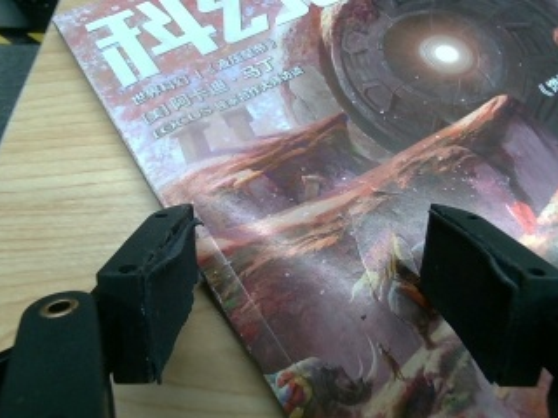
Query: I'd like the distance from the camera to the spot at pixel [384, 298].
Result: Somewhere near 9.3 centimeters.
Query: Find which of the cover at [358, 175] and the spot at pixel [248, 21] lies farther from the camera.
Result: Farther: the spot at pixel [248, 21]
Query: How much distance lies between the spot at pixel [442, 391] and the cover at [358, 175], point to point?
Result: Roughly 5.8 centimeters.
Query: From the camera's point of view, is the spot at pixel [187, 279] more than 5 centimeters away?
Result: yes
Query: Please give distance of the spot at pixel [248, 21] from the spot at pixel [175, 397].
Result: 13.8 centimeters or so.
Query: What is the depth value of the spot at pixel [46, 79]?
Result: The camera is 14.2 centimeters from the spot at pixel [46, 79].
